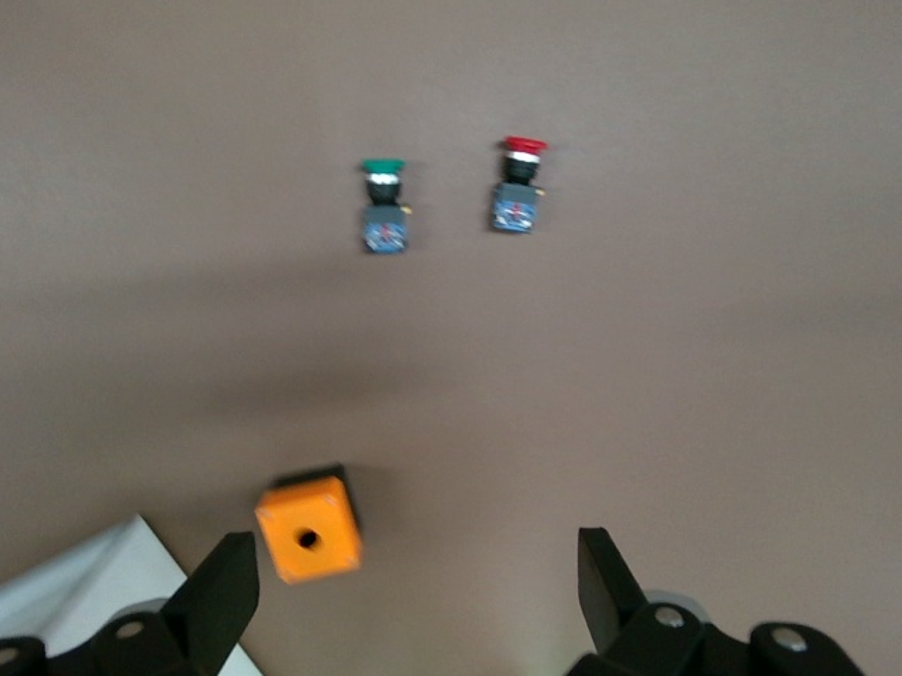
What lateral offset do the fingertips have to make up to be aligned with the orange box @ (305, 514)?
Probably 12.3cm to the left.
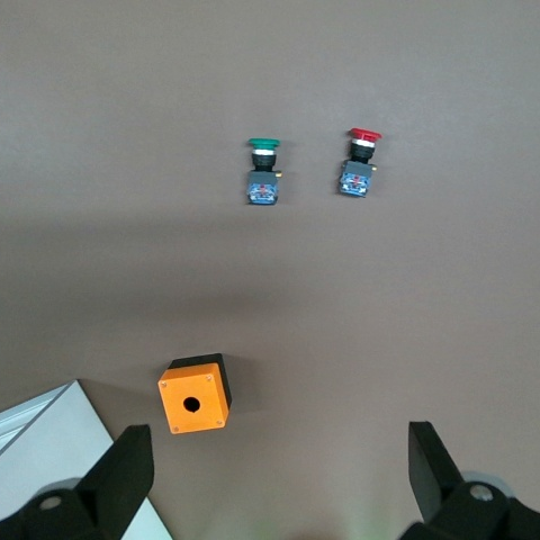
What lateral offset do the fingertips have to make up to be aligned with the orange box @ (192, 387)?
Probably 13.6cm to the left.
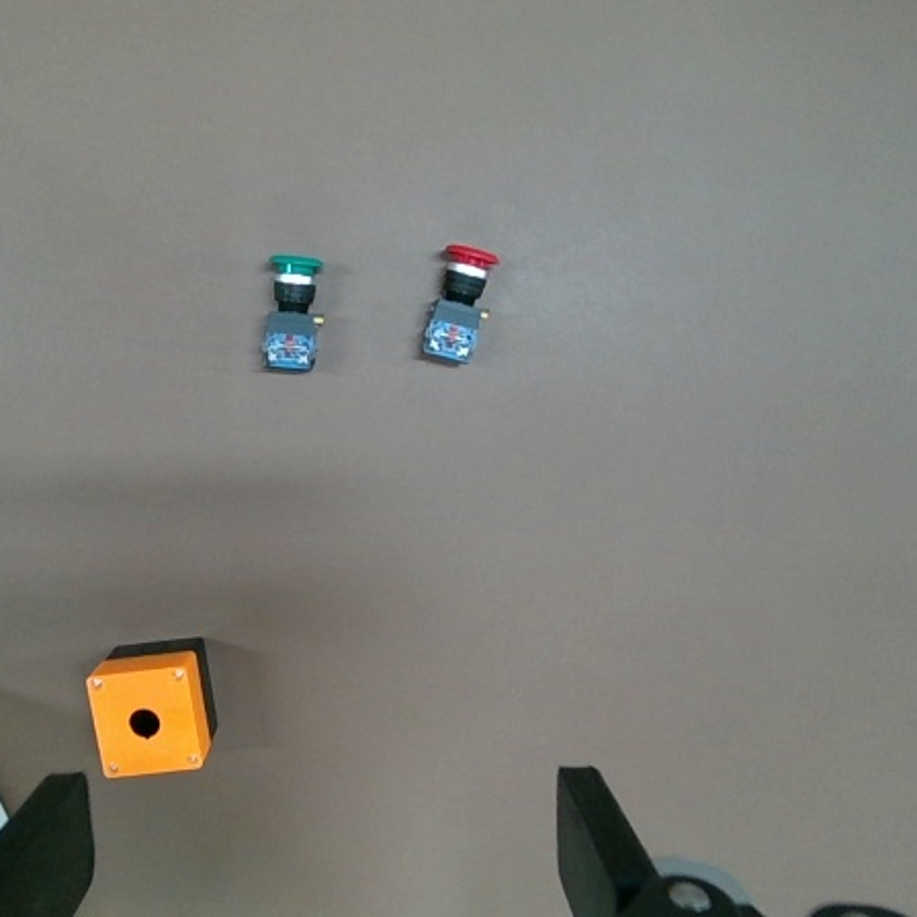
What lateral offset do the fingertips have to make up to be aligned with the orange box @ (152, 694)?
Probably 14.7cm to the left.
